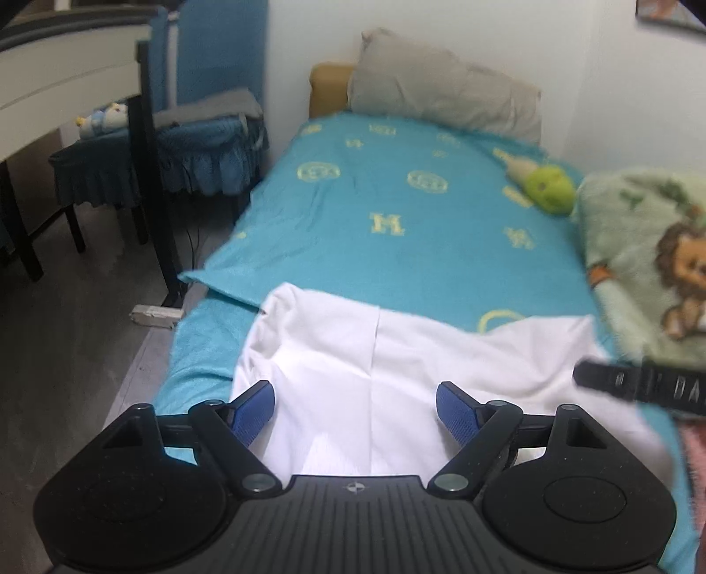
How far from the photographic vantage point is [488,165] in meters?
0.710

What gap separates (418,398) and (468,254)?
0.245 m

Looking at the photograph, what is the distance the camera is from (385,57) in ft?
2.712

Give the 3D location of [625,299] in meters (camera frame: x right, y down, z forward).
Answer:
(0.343, -0.010, 0.316)

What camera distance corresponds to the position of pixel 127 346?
69.8cm

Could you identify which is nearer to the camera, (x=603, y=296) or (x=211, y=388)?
(x=211, y=388)

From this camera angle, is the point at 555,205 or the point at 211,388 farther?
the point at 555,205

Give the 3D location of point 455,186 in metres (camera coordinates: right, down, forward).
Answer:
(0.181, -0.220, 0.552)

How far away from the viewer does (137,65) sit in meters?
0.397

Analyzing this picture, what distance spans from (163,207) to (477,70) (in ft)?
3.476

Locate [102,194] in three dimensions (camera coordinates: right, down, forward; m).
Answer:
(-0.862, -0.381, 0.821)

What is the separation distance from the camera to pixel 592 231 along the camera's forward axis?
15.76 inches

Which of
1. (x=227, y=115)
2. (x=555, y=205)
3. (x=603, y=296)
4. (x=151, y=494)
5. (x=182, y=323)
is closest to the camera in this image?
(x=151, y=494)

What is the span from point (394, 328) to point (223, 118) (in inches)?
34.12

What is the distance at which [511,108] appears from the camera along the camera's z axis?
0.857m

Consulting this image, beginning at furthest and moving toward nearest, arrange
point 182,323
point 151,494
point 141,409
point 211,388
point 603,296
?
point 603,296 > point 182,323 > point 211,388 > point 141,409 > point 151,494

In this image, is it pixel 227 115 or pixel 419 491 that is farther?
pixel 227 115

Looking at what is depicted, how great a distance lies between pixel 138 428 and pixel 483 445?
0.095 metres

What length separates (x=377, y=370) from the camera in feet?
0.643

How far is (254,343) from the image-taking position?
0.645 feet

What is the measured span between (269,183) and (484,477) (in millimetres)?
556

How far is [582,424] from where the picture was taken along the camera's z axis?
77 mm

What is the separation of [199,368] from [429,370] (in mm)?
171
